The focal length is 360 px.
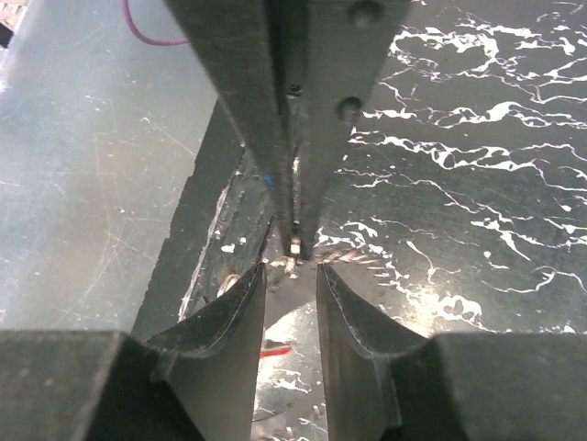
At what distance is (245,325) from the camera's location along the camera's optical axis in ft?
0.30

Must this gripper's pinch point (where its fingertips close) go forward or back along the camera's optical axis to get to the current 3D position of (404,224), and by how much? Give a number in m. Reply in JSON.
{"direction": "forward", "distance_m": 0.236}

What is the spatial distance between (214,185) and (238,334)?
37.2 centimetres

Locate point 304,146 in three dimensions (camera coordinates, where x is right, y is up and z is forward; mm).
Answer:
(3, 25, 118)

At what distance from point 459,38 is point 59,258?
564 mm

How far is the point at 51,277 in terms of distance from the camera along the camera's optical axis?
457 mm

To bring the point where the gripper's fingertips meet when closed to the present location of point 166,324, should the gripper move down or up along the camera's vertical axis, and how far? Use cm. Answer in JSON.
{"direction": "down", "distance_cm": 9.6}

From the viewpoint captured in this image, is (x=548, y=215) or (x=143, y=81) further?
(x=143, y=81)

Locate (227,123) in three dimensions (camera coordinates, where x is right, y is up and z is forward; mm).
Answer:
(-83, 126, 452)

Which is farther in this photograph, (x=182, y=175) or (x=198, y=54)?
(x=182, y=175)

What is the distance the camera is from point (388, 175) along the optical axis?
15.72 inches

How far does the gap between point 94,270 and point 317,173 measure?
1.369ft

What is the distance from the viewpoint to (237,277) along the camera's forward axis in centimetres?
41.2

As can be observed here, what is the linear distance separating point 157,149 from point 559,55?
1.582ft

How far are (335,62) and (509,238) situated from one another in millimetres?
346

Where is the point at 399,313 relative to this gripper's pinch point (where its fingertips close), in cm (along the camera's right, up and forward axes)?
(11.0, -7.2, 21.9)

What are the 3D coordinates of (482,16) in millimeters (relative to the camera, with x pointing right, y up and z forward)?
(221, 243, 415)

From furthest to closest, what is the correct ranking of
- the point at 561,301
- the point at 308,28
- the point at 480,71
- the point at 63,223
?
1. the point at 63,223
2. the point at 480,71
3. the point at 561,301
4. the point at 308,28

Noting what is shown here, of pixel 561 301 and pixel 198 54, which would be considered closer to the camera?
pixel 198 54

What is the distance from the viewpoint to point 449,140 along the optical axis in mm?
394

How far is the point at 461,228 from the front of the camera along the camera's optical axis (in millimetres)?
373

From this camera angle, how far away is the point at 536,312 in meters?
0.34

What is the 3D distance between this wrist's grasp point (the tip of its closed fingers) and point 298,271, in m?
0.01

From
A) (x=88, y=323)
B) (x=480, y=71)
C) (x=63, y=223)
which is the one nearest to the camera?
(x=480, y=71)

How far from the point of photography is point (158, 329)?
41.4 cm

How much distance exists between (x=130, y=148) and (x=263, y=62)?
0.44 meters

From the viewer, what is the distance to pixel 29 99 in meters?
0.53
